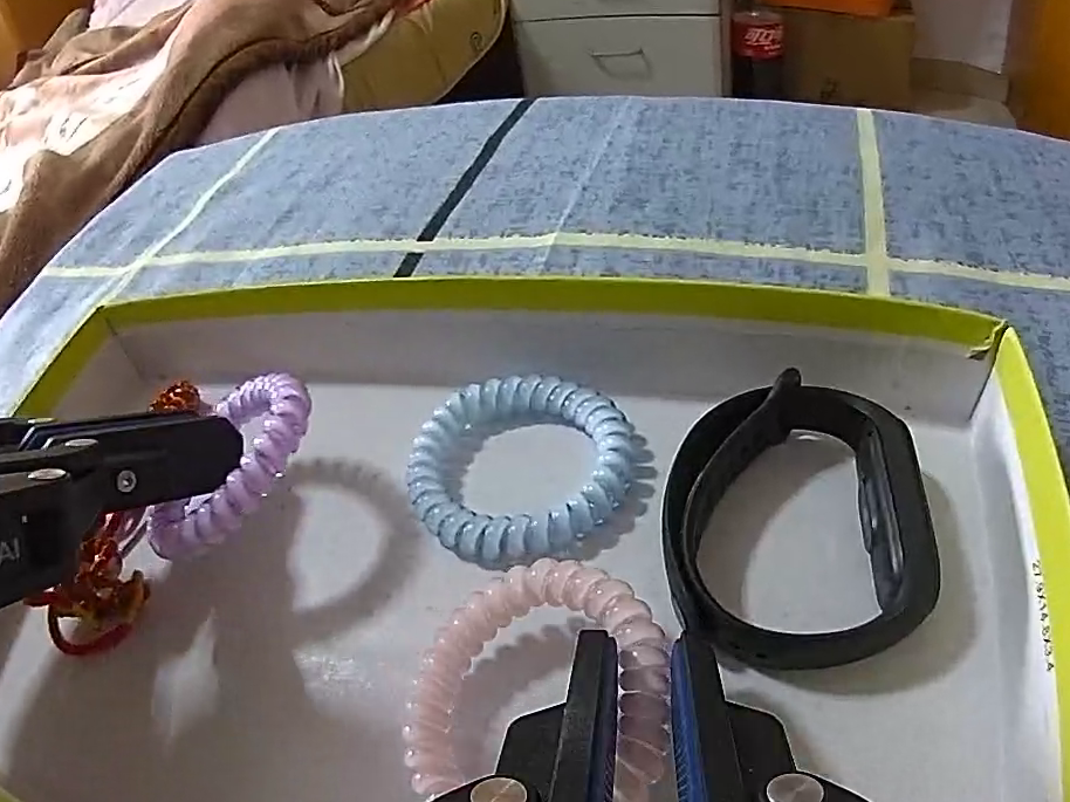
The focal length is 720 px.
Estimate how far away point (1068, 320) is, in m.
0.19
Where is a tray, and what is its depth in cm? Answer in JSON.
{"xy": [247, 710], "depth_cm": 13.6}
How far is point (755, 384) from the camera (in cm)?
17.1
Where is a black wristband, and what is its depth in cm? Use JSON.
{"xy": [715, 451], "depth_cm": 14.9}
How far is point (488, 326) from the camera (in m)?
0.18
